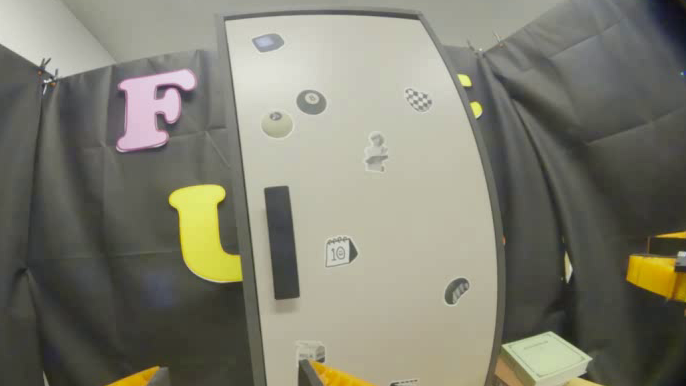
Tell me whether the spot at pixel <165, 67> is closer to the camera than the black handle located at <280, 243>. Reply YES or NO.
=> NO.
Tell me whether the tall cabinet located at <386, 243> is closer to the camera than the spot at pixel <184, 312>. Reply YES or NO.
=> YES.
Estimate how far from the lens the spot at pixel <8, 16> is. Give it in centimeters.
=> 74.0 centimeters.
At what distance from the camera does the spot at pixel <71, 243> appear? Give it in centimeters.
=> 72.2 centimeters.
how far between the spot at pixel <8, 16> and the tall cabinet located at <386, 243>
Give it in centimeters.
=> 217.3 centimeters.
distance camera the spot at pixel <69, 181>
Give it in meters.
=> 0.774 meters.
